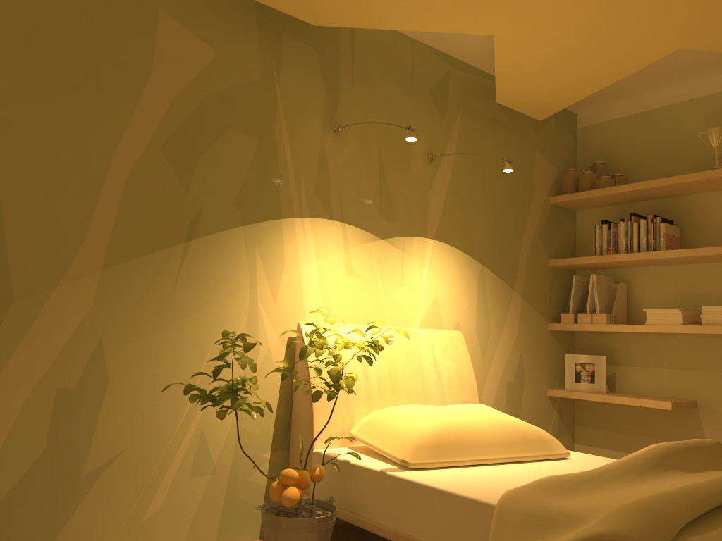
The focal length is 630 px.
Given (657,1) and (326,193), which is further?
(326,193)

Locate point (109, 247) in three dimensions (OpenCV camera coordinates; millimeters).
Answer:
(-896, -82, 2229)

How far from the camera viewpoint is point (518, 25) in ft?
8.49

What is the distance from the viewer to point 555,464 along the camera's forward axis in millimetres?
2403

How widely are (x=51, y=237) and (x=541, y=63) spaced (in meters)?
2.24

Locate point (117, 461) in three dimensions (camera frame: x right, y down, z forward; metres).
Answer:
(-0.86, 0.67, 2.21)

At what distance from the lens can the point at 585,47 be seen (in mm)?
2759

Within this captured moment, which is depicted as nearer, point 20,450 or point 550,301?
point 20,450

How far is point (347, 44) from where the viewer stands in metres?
2.98

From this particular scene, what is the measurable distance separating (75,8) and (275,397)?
1.65 metres

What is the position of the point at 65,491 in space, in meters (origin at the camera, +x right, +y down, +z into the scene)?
(-0.99, 0.74, 2.10)

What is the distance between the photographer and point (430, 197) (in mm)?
3278

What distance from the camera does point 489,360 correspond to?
3.51m

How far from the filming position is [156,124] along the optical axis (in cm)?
236

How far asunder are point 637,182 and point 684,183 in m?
0.50

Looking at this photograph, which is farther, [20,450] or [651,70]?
[651,70]

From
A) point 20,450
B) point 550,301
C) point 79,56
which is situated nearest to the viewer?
point 20,450

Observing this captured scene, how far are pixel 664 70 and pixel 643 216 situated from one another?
2.70 ft

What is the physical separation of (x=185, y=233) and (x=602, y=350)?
8.92 feet

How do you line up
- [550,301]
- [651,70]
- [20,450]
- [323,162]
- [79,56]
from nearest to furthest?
[20,450], [79,56], [323,162], [651,70], [550,301]

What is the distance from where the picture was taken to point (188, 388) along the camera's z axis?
6.09 ft

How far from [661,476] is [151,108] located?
2.21 metres

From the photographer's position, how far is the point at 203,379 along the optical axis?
2.43m
